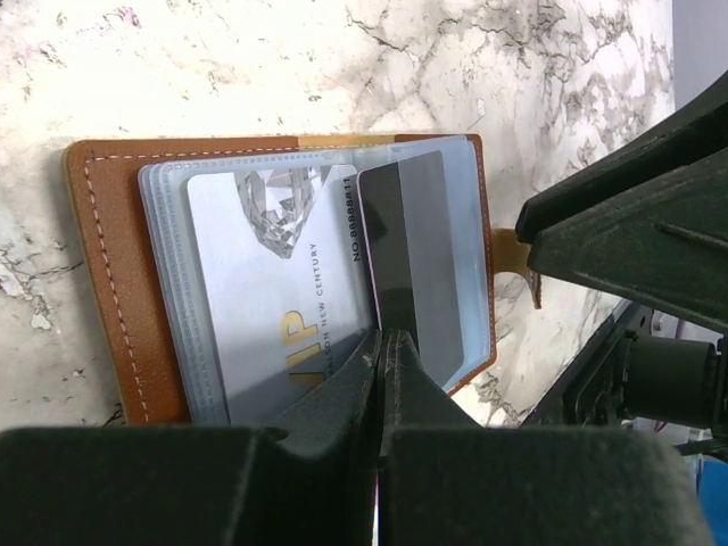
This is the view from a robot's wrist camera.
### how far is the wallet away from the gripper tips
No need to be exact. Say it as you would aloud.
three inches

